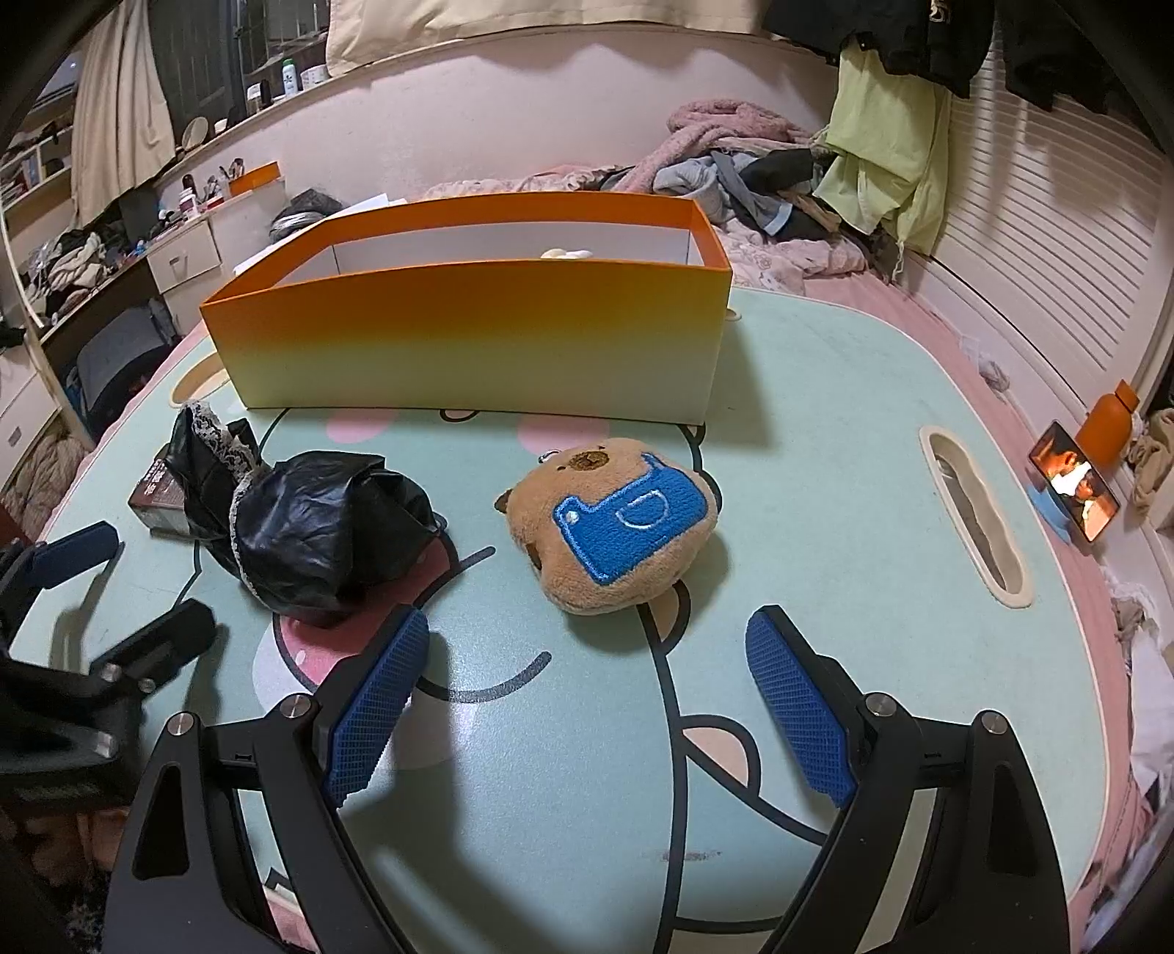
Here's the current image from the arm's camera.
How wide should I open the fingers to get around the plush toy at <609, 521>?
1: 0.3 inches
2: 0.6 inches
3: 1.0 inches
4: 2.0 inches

4: 2.0 inches

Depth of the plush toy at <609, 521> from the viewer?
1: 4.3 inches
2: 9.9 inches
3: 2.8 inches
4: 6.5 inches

1: 4.3 inches

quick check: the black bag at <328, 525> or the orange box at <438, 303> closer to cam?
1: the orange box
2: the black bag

2: the black bag

